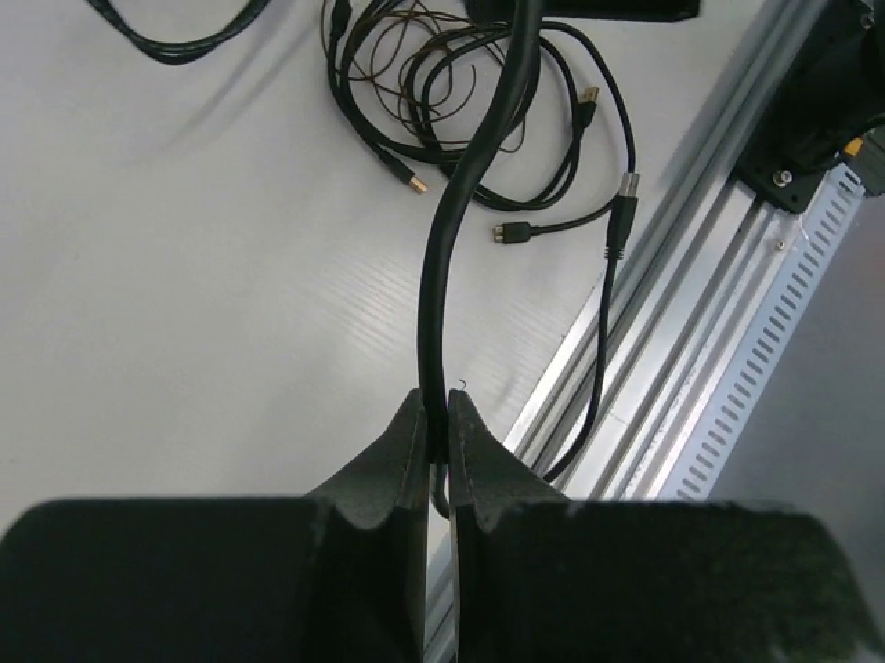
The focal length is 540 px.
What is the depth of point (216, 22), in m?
0.36
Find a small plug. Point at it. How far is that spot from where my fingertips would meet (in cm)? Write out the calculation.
Where the fingertips would meet: at (424, 407), depth ≈ 14.9 cm
Small plug: at (508, 234), depth ≈ 39.3 cm
Ahead = object depth - fingertip depth = 39.3 - 14.9 = 24.4 cm
Right of the fingertips ≈ 5.9 cm
Down from the fingertips ≈ -9.9 cm
Total distance = sqrt(ahead^2 + right^2 + down^2) = sqrt(24.4^2 + 5.9^2 + (-9.9)^2) = 27.0 cm
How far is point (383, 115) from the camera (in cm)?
38.2
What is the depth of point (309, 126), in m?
0.37
